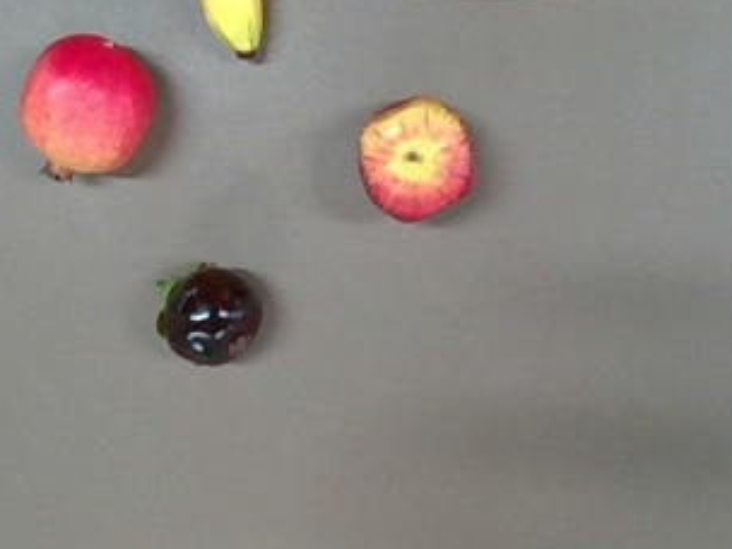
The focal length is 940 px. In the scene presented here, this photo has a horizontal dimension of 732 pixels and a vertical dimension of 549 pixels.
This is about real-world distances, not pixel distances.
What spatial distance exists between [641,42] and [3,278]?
426 mm

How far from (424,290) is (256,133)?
144mm

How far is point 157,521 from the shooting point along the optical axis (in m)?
0.62

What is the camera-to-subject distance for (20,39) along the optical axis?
581mm

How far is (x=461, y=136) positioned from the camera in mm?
526

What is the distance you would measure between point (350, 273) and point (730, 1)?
280 mm

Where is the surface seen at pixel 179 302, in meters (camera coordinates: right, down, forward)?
(-0.112, 0.017, 0.557)

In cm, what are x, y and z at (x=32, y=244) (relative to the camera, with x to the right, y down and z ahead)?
(-21.5, -1.9, 59.9)

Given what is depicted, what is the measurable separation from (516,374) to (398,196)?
152mm

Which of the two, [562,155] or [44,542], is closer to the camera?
[562,155]

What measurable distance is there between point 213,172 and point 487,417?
23.6 centimetres

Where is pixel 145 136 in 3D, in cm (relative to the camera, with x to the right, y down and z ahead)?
(-13.8, -8.6, 58.8)

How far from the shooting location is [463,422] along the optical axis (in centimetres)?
60.7

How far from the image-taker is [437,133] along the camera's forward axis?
1.715 ft

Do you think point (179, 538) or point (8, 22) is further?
point (179, 538)

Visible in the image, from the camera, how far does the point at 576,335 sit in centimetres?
59.6

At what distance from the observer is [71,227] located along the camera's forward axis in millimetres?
597

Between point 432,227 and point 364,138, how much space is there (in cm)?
8.6

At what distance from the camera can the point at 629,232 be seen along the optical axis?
58.6 centimetres

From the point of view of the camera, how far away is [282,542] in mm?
623

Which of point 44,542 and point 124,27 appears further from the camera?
point 44,542
